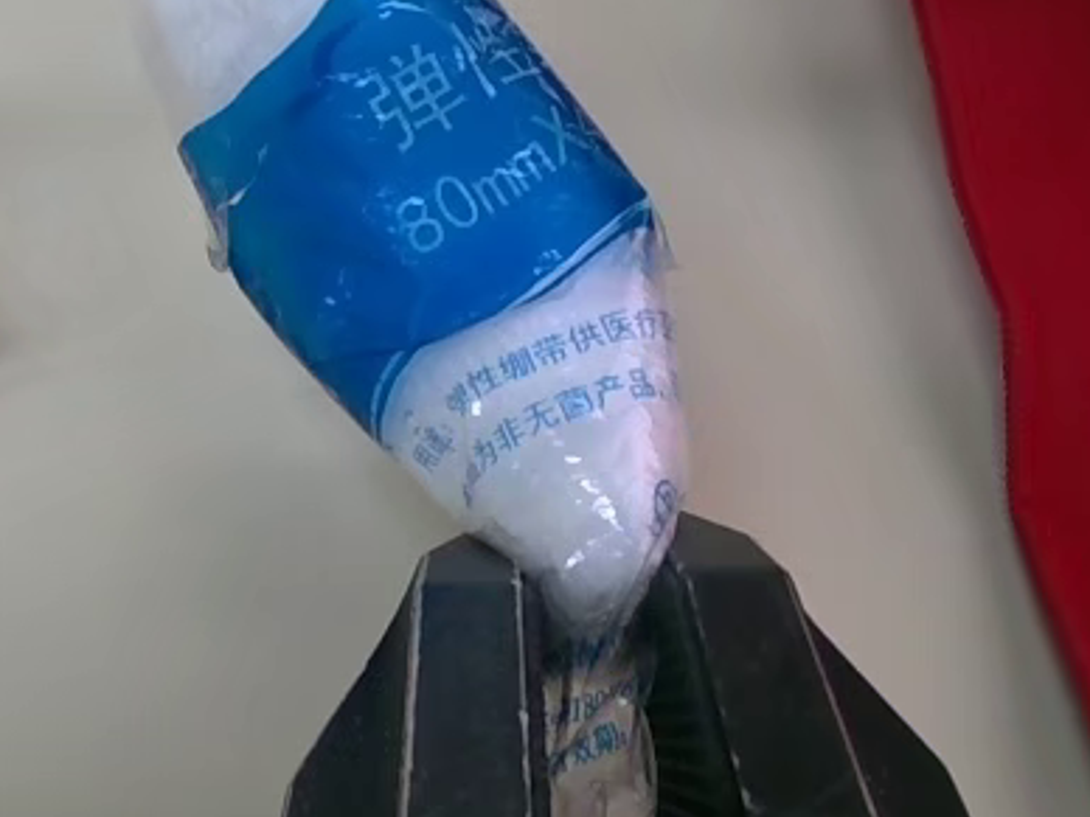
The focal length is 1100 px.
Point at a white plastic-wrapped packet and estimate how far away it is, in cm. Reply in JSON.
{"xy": [431, 223], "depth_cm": 8.8}
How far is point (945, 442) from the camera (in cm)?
13.6
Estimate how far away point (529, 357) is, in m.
0.09
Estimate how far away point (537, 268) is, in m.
0.09
